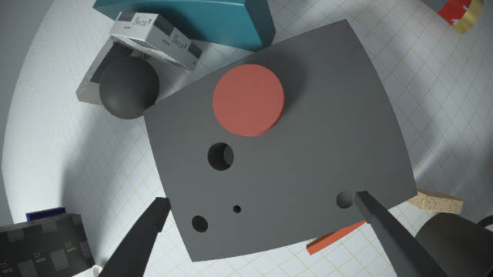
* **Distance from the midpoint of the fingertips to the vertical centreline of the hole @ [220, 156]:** 4.8 cm
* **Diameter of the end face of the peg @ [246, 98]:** 5.1 cm
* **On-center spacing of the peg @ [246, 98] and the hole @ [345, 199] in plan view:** 9.9 cm
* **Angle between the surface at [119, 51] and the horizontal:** 90 deg
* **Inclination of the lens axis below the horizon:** 75 deg
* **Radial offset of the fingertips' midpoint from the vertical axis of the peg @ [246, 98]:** 6.4 cm
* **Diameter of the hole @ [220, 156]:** 2.2 cm
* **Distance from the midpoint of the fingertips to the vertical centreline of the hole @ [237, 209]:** 3.7 cm
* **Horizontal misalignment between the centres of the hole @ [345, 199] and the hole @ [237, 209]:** 8.0 cm
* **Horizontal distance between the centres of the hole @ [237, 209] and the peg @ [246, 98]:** 8.2 cm
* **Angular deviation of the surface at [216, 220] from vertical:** 90 deg
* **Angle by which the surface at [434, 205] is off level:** 0 deg
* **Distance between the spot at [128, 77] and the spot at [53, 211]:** 33.3 cm
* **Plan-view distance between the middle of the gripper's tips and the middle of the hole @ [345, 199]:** 5.0 cm
